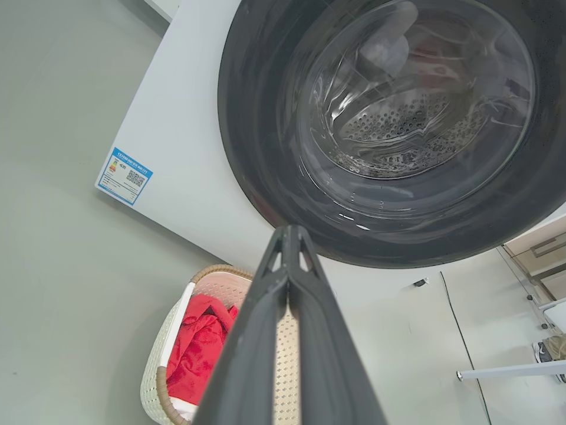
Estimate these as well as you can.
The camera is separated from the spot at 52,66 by 63.3 centimetres.
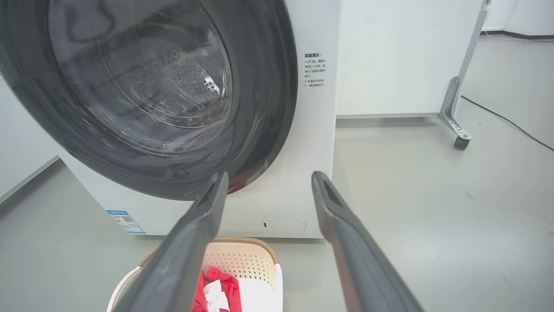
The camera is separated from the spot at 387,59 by 82.6 centimetres.
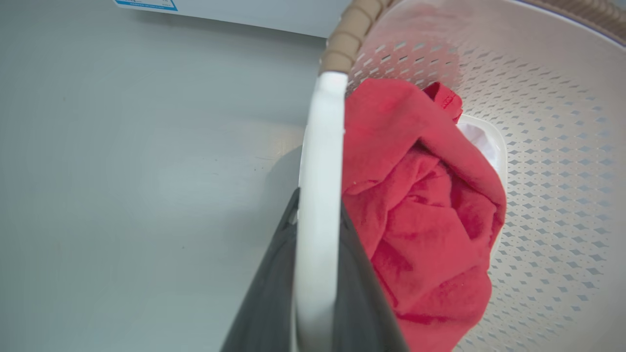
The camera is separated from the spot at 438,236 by 13.3 centimetres.
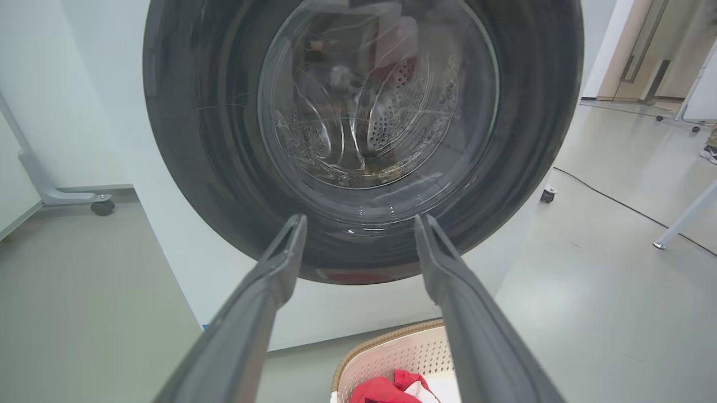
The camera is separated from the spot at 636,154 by 194.0 centimetres.
